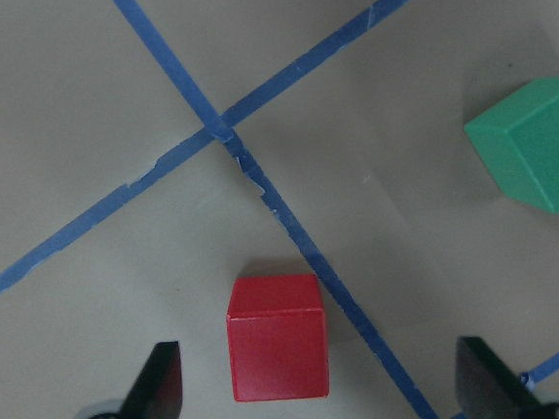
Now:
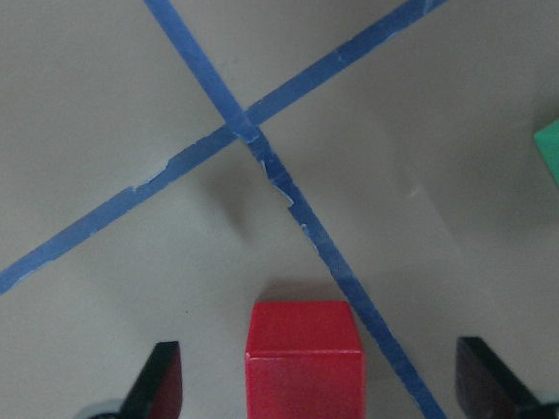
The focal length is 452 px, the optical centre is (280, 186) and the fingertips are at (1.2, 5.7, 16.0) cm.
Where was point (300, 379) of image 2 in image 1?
[273, 334]
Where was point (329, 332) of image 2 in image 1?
[297, 297]
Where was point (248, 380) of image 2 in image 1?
[230, 337]
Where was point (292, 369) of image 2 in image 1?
[266, 326]
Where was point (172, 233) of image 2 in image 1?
[163, 222]
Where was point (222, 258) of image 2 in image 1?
[206, 242]
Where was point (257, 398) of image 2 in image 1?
[238, 351]
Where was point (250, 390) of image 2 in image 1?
[232, 345]
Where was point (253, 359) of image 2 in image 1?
[233, 319]
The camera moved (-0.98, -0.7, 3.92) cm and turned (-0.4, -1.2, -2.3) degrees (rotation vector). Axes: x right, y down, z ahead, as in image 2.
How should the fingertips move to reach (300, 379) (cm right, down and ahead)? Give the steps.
Match in image 1: (273, 334)
Lens distortion: small
Without the rotation = (273, 334) rotated by (0.4, 1.2, 2.3) degrees = (277, 330)
Shift in y = 330 - 379 = -49 px
Pixels from centre = 330 - 186 = 144 px
Depth = (focal length * move down - pixels from centre * move ahead) / shift = (452 * (-0.7) - 144 * 3.92) / (-49) = (-316.4 - 564.48) / (-49) = -880.88 / (-49) = 18.0 cm
Right of the camera = (x - centre x) * depth / focal length = (300 - 280) * 18.0 / 452 = 0.8 cm
Down from the camera = (y - centre y) * depth / focal length = (379 - 186) * 18.0 / 452 = 7.7 cm
Offset = (right, down, depth) - fingertips = (0.8, 7.7, 18.0) - (1.2, 5.7, 16.0) = (-0.4, 2.0, 2.0) cm
Between the fingers? no
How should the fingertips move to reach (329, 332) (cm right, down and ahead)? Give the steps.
Match in image 1: (297, 297)
Lens distortion: small
Without the rotation = (297, 297) rotated by (0.4, 1.2, 2.3) degrees = (302, 295)
Shift in y = 295 - 332 = -37 px
Pixels from centre = 295 - 186 = 109 px
Depth = (focal length * move down - pixels from centre * move ahead) / shift = (452 * (-0.7) - 109 * 3.92) / (-37) = (-316.4 - 427.28) / (-37) = -743.68 / (-37) = 20.1 cm
Right of the camera = (x - centre x) * depth / focal length = (329 - 280) * 20.1 / 452 = 2.2 cm
Down from the camera = (y - centre y) * depth / focal length = (332 - 186) * 20.1 / 452 = 6.5 cm
Offset = (right, down, depth) - fingertips = (2.2, 6.5, 20.1) - (1.2, 5.7, 16.0) = (1.0, 0.8, 4.1) cm
Between the fingers? no
